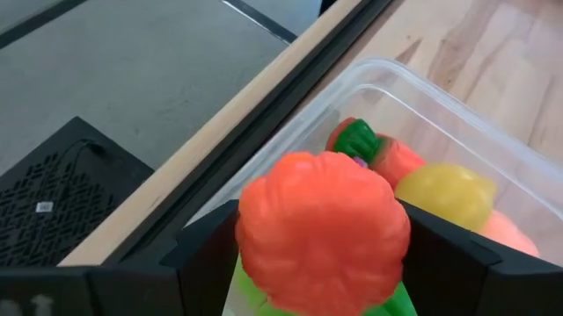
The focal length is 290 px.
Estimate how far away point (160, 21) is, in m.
1.35
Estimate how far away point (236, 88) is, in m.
1.22
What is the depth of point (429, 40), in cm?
28.2
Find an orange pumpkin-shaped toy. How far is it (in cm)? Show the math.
Position in the image: (323, 225)
Endpoints: (237, 233), (409, 233)
Span in pixels = 409 - 237 = 172 px
Actual span: about 5.1 cm
Depth = focal length * actual span / span in pixels = 290 * 5.1 / 172 = 8.6 cm
